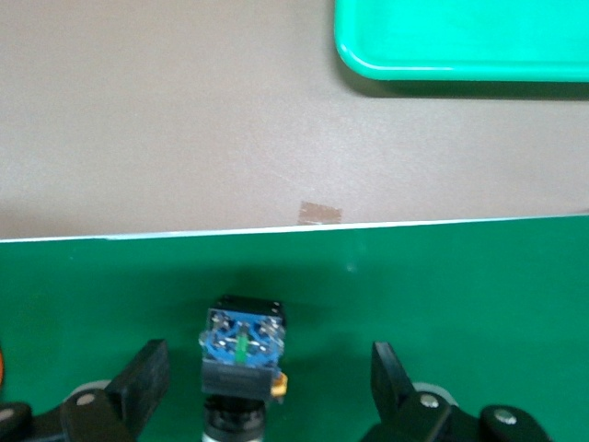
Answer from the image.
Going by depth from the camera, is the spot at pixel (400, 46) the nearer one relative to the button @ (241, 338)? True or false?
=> False.
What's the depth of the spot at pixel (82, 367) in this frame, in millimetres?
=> 185 mm from the camera.
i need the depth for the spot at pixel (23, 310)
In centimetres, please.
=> 18.6 cm.
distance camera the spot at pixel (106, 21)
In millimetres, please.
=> That's 252 mm.
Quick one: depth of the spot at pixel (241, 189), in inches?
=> Roughly 9.9 in.
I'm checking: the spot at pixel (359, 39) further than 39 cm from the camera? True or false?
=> False.
